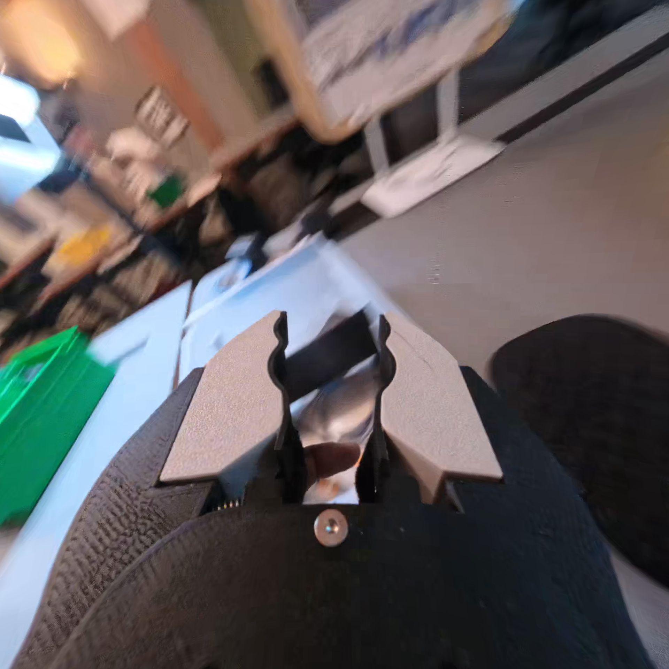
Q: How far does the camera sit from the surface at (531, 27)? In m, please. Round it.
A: ~3.06 m
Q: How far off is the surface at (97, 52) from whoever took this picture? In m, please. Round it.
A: ~3.43 m
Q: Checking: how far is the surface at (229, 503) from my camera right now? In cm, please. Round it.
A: ~7 cm
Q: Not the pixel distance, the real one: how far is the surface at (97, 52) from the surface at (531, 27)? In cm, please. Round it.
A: ~506 cm
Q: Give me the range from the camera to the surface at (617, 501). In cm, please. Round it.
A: ~17 cm
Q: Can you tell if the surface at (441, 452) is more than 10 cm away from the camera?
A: no
